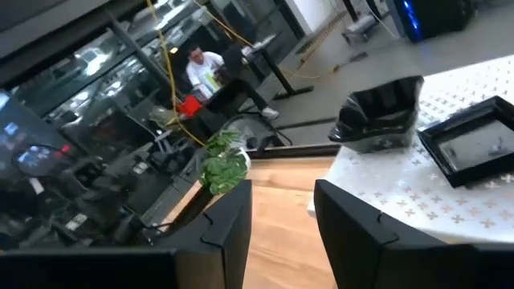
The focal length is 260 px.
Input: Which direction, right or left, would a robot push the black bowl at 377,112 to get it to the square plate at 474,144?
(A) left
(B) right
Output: B
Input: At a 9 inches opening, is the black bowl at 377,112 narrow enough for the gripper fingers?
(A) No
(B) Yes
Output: B
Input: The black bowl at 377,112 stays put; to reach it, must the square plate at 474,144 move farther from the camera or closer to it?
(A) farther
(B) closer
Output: A
